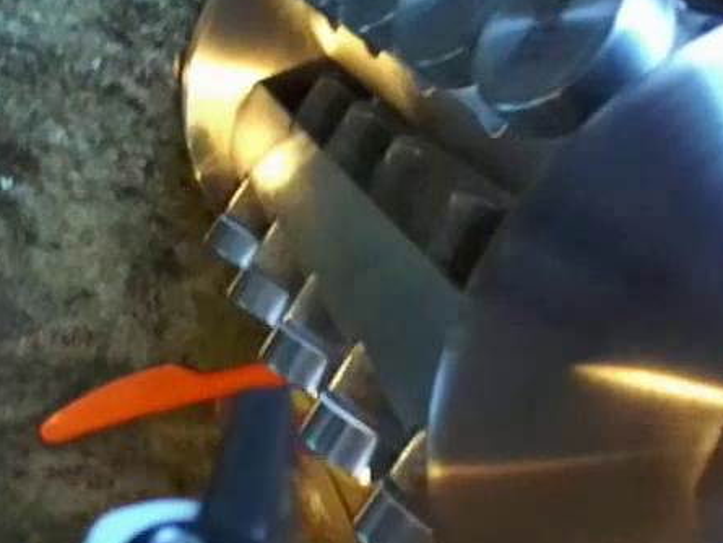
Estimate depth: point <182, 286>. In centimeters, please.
Point <182, 286> sits about 57.2 cm away.

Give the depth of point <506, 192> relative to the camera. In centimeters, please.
25.2 cm.

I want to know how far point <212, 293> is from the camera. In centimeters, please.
Around 57.7 cm.

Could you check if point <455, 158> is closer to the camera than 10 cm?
No.

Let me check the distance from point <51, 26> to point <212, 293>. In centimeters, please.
Roughly 14.4 cm.

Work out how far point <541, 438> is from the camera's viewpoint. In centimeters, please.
Its depth is about 24.1 cm.

